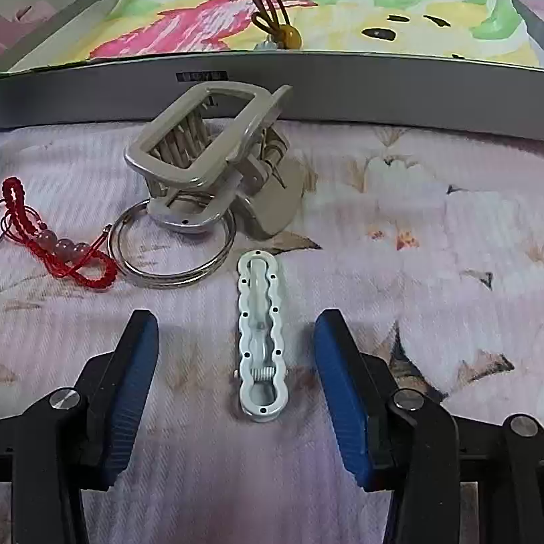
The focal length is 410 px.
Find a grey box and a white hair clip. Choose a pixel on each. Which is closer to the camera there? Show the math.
Grey box: at (407, 91), depth ≈ 15.3 cm
White hair clip: at (263, 334), depth ≈ 11.6 cm
Compare the depths: 11.6 < 15.3
Closer to the camera: white hair clip
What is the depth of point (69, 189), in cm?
16.9
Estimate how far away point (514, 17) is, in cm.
20.9
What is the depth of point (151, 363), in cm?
10.6
